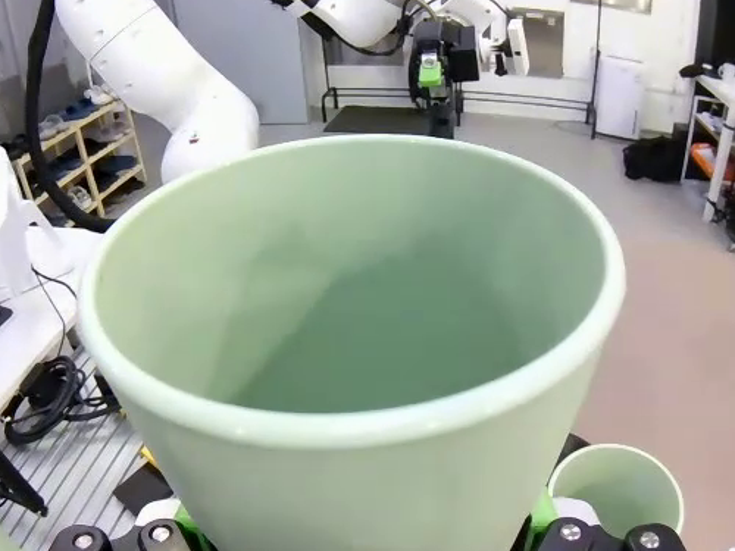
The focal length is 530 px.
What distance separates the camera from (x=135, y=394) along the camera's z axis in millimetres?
56

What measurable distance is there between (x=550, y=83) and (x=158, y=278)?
13.389ft

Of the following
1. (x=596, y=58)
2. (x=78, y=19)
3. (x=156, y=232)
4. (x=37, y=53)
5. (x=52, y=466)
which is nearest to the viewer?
(x=156, y=232)

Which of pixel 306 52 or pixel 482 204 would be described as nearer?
pixel 482 204

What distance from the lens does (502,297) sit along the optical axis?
107 mm

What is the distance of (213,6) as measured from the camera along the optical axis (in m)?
3.533

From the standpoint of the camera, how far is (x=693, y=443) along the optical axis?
18.30 inches

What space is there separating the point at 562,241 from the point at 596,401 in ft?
1.656

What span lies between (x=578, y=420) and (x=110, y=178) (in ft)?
10.537

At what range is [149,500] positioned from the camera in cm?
59.3

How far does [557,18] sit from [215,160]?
361.8cm

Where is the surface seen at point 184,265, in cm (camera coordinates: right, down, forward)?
(-3.6, -0.2, 10.0)

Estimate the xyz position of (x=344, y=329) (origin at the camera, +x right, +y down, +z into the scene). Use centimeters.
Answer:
(-0.6, 1.3, 12.9)

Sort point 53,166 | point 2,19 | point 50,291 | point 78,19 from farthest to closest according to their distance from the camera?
point 53,166 → point 2,19 → point 50,291 → point 78,19

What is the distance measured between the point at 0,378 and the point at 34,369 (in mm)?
66

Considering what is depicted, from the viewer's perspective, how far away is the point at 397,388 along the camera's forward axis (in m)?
0.135

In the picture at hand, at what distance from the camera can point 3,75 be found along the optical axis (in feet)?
7.674

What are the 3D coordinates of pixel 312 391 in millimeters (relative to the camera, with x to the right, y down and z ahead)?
(-14, 30, 134)

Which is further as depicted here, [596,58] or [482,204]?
[596,58]

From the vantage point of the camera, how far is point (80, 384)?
73.2cm

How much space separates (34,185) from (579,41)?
366.7 centimetres

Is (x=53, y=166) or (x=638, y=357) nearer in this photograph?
(x=638, y=357)

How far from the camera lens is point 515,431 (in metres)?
0.058
